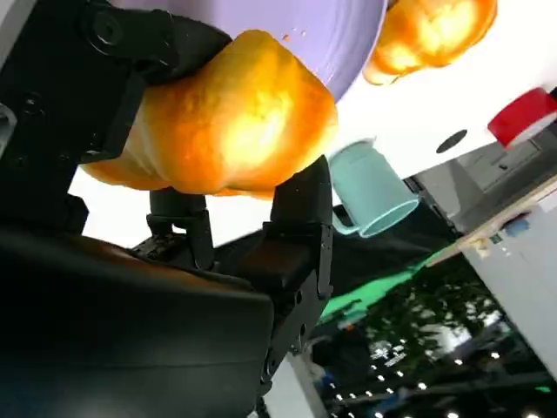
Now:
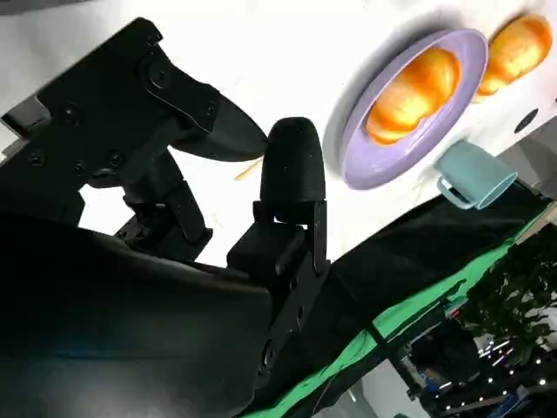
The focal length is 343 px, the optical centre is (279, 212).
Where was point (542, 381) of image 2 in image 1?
[422, 386]
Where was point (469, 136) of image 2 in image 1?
[375, 139]
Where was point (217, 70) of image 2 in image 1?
out of view
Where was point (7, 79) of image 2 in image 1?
out of view
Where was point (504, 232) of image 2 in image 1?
[408, 259]
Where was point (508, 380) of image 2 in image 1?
[393, 382]
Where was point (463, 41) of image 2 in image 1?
out of view
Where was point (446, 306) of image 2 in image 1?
[340, 321]
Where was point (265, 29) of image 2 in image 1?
out of view
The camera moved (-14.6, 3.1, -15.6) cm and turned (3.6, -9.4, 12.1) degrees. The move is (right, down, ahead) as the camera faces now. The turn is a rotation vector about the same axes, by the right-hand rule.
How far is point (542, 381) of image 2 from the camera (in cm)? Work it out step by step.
Same point in image 1: (422, 386)
Lens distortion: small
With the camera's turn undone = (422, 386) rotated by (-3.6, 9.4, -12.1) degrees = (542, 388)
Parallax in y = 388 - 381 = 7 px, too small to triangulate
Depth by eye: about 441.0 cm
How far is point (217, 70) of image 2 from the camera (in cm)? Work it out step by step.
Same point in image 1: out of view, so can't triangulate
Depth by eye: about 22.0 cm
